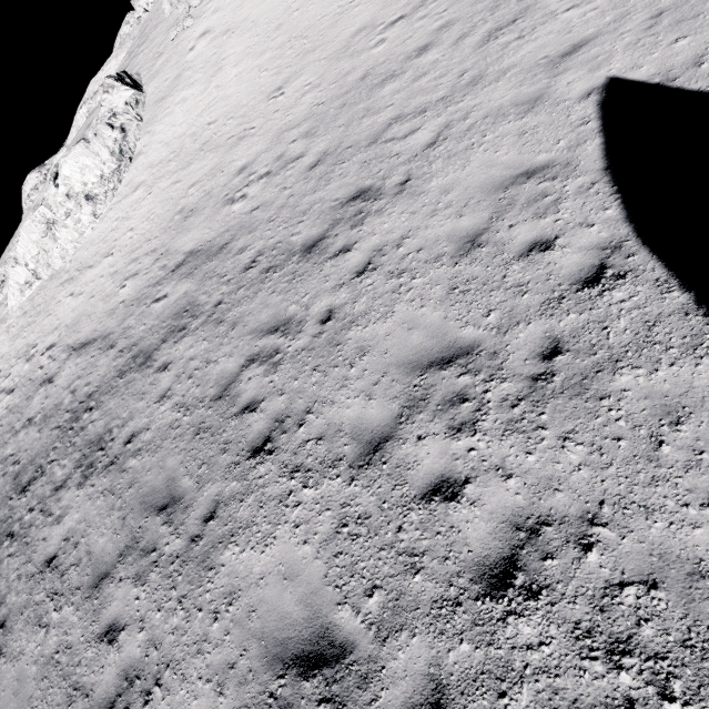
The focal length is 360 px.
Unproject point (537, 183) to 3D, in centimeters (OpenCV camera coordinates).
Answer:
(336, -313, 653)

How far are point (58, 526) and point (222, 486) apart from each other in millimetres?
5267

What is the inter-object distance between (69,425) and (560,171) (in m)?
14.4

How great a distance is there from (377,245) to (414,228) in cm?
85

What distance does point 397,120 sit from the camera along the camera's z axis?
1025 centimetres

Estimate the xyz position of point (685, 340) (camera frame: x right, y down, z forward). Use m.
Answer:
(3.79, -0.16, 4.07)

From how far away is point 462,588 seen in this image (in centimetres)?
376

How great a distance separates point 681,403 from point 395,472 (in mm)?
3277

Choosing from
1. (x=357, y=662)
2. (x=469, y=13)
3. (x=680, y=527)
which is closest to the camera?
(x=680, y=527)

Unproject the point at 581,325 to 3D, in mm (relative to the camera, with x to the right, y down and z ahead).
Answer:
(3027, -383, 4733)

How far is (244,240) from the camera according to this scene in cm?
1109

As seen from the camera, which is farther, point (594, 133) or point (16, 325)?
point (16, 325)

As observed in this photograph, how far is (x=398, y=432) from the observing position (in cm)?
513

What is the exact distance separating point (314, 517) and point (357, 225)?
651 centimetres

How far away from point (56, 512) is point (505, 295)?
36.6 feet

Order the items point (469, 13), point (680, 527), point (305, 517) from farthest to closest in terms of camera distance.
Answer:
point (469, 13)
point (305, 517)
point (680, 527)

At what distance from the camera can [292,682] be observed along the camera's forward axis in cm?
401

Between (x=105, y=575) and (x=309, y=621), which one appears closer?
(x=309, y=621)

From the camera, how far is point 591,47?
778cm

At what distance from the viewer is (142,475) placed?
7592mm

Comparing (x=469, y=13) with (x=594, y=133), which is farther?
(x=469, y=13)

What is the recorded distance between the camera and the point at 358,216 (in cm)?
876

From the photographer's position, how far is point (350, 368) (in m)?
6.23
